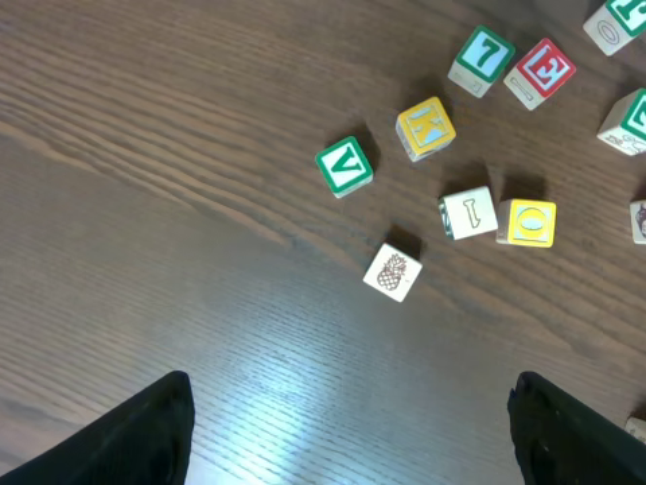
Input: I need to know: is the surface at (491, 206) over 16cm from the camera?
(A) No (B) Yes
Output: (B)
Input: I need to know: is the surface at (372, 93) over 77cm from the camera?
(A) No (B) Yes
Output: (A)
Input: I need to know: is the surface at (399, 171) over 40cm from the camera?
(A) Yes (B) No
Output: (B)
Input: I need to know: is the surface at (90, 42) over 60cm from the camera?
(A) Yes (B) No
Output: (B)
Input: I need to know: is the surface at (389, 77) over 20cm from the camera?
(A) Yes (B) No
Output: (A)
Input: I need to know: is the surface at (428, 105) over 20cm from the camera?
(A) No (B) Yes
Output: (B)
